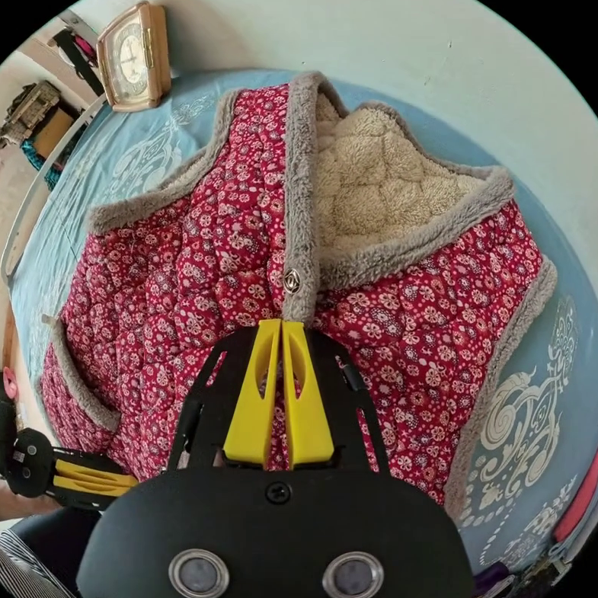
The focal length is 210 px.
Operator: camera to the spot at pixel (x=467, y=392) distance pls
Measure in inches.
Robot: 6.4
Operator: Determine whether the spot at pixel (x=312, y=411) or the spot at pixel (x=184, y=189) is closer to the camera.
Robot: spot at pixel (x=312, y=411)
Operator: Guess how far the spot at pixel (x=305, y=226) is from the lens. Measure in inches.
Robot: 7.2
